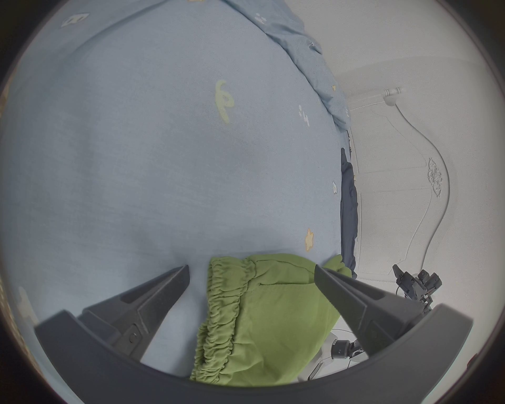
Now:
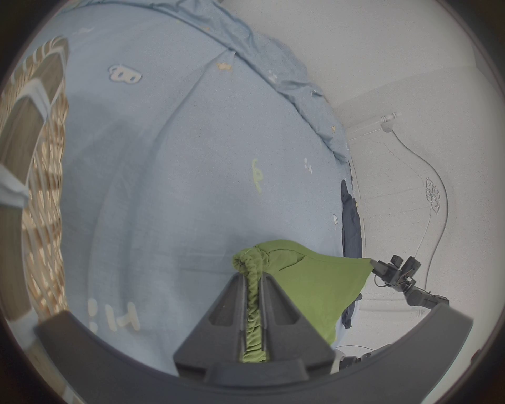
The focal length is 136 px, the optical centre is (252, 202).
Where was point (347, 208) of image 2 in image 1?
[346, 179]
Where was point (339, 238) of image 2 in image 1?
[337, 210]
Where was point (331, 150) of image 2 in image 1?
[329, 112]
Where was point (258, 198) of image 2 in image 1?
[223, 131]
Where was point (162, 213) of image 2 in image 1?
[53, 147]
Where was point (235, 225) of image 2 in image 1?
[170, 167]
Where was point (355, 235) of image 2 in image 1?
[352, 210]
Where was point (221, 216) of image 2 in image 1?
[143, 149]
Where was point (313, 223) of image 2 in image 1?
[310, 185]
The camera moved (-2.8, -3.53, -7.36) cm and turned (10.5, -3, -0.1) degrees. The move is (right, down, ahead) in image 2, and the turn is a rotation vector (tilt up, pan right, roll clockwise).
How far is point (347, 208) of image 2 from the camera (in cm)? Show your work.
Match in image 1: (346, 179)
Lens distortion: too large to triangulate
Depth by eye: about 51.7 cm
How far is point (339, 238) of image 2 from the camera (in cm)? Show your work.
Match in image 1: (337, 210)
Lens distortion: too large to triangulate
Depth by eye: about 43.6 cm
